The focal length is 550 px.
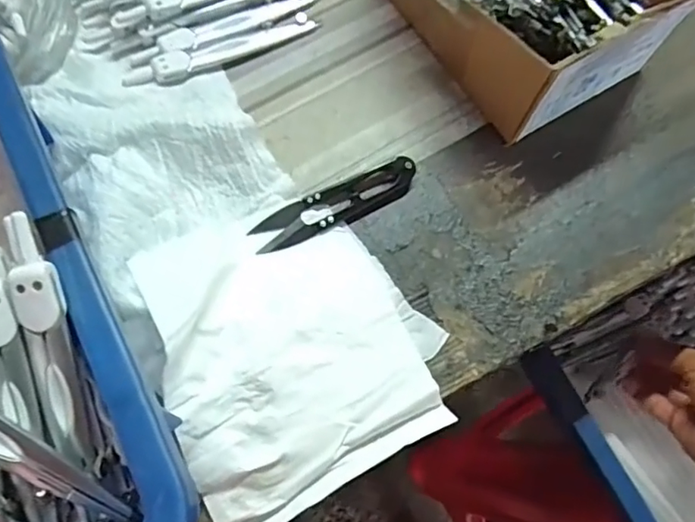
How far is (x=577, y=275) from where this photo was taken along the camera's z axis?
1.056ft

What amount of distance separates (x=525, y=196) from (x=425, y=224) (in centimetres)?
6.5

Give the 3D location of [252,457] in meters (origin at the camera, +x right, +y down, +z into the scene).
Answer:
(-0.048, 0.098, 0.273)

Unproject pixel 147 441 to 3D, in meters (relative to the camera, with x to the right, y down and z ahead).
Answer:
(-0.069, 0.062, 0.186)

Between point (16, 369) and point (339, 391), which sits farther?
point (339, 391)

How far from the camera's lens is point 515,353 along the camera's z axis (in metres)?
0.304

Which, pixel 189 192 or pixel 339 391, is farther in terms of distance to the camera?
pixel 189 192

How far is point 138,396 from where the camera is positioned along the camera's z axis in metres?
0.192

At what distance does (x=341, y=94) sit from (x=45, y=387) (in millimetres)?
245

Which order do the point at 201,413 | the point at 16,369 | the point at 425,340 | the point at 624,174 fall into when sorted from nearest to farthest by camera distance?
the point at 16,369 → the point at 201,413 → the point at 425,340 → the point at 624,174

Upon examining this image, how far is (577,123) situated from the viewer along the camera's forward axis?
359mm

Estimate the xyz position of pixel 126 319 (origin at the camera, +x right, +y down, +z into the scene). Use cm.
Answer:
(-11.6, 3.1, 28.5)

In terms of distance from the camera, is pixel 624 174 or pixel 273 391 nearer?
pixel 273 391

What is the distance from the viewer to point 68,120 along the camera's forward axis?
316 mm

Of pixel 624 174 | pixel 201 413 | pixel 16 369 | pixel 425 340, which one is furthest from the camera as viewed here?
pixel 624 174

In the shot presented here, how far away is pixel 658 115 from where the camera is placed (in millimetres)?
360

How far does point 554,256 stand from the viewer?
1.067ft

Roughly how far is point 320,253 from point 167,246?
8.4 centimetres

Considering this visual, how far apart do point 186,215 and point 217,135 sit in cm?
5.0

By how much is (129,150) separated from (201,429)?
16.3 centimetres

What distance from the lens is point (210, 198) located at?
0.321 metres

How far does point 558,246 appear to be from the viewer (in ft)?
1.073

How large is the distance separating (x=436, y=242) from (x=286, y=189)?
9.5 cm
